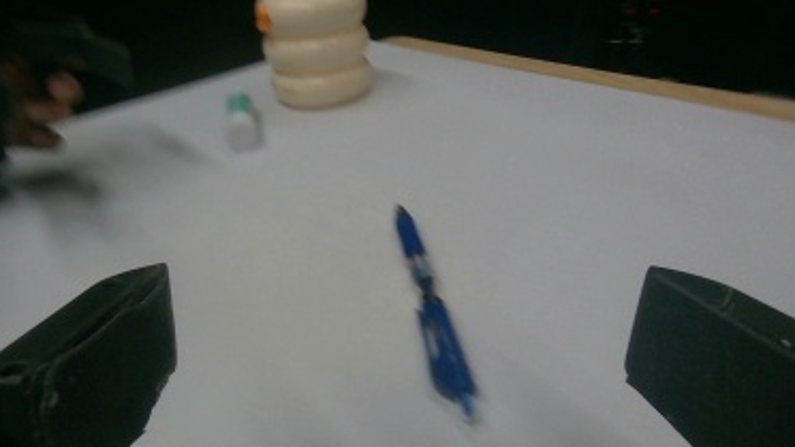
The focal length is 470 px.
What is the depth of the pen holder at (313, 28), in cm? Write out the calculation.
True span ≈ 9.1 cm
Opposite edges: (266, 54), (362, 54)
Span in the image = 362 − 266 = 96 px
Depth = focal length × true span ÷ span in the image = 470 × 9.1 ÷ 96 = 44.6 cm
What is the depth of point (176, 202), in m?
0.34
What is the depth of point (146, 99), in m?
0.56
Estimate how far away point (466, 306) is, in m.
0.22
